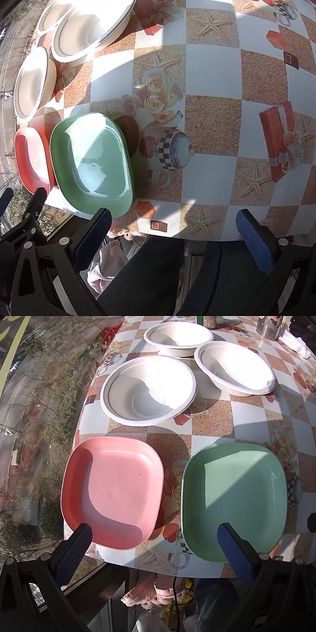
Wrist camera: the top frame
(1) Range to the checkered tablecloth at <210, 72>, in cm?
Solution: Maybe 16.0 cm.
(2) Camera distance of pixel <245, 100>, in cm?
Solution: 15.7 cm, roughly.
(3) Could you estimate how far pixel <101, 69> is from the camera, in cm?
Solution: 19.5 cm, roughly.
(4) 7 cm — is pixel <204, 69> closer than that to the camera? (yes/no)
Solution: No
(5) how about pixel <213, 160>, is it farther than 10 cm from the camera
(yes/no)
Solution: Yes
